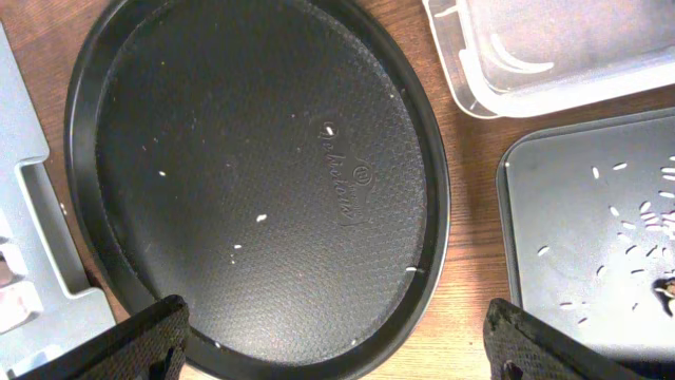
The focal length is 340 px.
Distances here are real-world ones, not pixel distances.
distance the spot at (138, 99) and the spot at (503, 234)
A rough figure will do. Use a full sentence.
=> The distance separating the spot at (138, 99) and the spot at (503, 234) is roughly 322mm.
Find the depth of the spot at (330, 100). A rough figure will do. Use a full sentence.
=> The camera depth at the spot at (330, 100) is 247mm.
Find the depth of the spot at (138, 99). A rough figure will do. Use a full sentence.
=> In this image, the depth of the spot at (138, 99) is roughly 309mm.
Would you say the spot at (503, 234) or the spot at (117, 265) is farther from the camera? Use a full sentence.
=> Checking the spot at (503, 234) against the spot at (117, 265), the farther from the camera turns out to be the spot at (117, 265).
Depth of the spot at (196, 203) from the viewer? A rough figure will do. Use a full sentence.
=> Relative to the camera, the spot at (196, 203) sits at a depth of 312mm.
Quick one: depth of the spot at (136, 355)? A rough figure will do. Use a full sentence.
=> The spot at (136, 355) sits 71mm from the camera.
